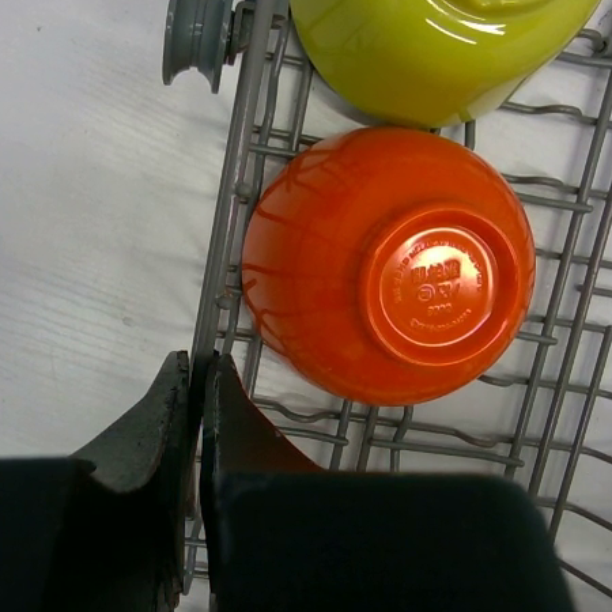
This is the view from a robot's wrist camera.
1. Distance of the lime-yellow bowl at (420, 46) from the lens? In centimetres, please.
16.0 centimetres.
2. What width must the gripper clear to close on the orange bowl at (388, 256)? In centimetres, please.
9.4 centimetres.
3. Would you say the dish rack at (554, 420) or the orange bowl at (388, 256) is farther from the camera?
The dish rack.
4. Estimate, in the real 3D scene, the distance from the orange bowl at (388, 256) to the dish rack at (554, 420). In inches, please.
5.8 inches.
